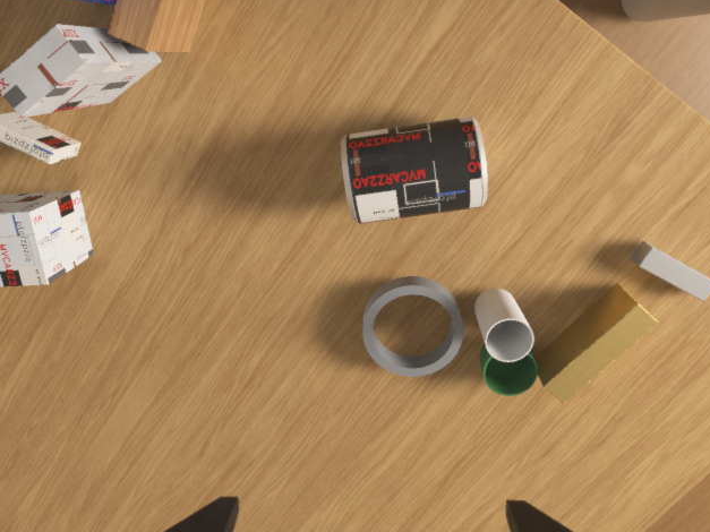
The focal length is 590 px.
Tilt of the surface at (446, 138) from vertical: 44 deg
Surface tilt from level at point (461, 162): 13 deg
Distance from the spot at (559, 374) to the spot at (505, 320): 3 inches
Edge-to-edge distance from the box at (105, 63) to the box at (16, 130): 2 inches
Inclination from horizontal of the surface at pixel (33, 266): 0 deg
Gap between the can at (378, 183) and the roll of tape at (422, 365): 3 inches
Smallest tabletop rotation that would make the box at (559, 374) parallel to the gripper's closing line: 49 deg
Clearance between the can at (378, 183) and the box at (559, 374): 6 inches
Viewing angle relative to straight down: 20 deg
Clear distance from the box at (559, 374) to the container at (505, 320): 2 inches
